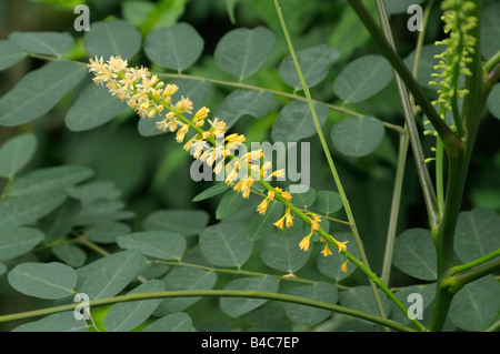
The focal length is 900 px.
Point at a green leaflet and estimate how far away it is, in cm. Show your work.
Position in the image: (49, 180)
Edge pixels: (9, 189), (92, 171)
Size in pixels = √((92 - 9)² + (189 - 171)²) = 85 px
True size ≈ 4.0 cm
Depth = focal length · true size / size in pixels = 900 · 4.0 / 85 = 42.4 cm
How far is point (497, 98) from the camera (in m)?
0.366
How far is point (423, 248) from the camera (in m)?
0.363
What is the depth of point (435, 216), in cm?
31.4
